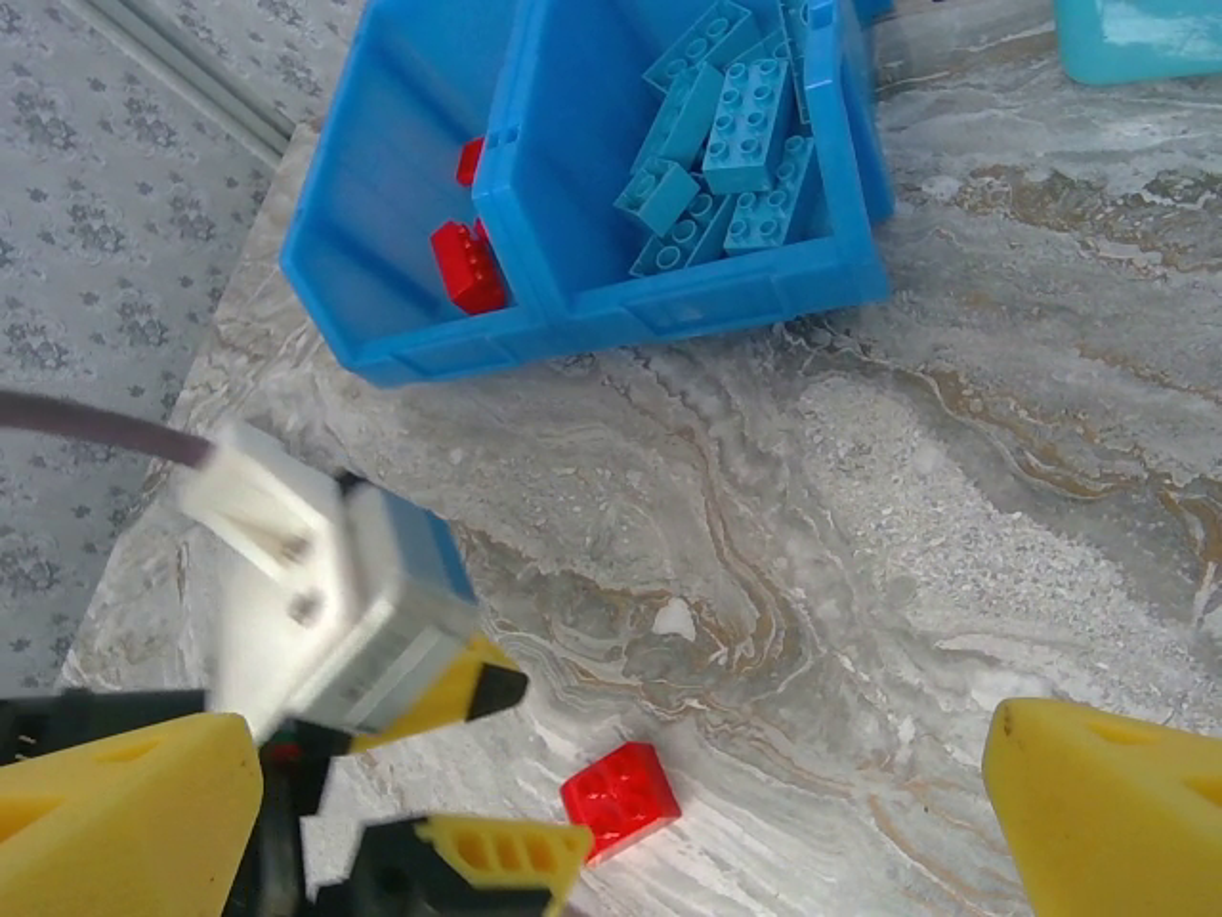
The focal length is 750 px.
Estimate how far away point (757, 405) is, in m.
0.35
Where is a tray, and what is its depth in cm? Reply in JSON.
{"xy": [631, 308], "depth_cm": 34.4}
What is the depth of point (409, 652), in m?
0.17
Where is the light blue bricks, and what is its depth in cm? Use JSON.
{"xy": [745, 125], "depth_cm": 36.4}
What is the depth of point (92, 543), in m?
0.65
